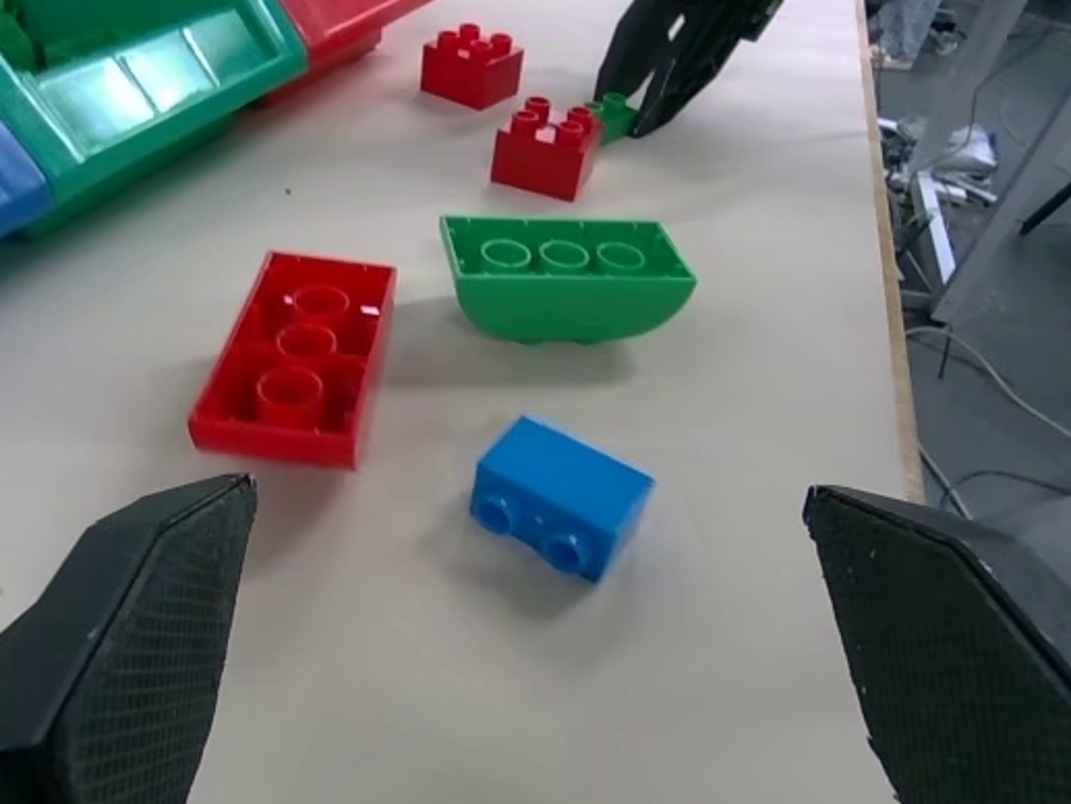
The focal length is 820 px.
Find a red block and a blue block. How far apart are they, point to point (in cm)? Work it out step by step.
Red block: pixel (473, 71), depth ≈ 32.8 cm
Blue block: pixel (547, 490), depth ≈ 15.9 cm
Offset across the image ≈ 16.2 cm
Depth offset = 32.8 - 15.9 = 16.9 cm
Total distance = √(offset across the image² + depth offset²) = √(16.2² + 16.9²) = 23.4 cm
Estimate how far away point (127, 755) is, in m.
0.066
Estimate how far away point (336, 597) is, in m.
0.155
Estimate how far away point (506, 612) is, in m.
0.156
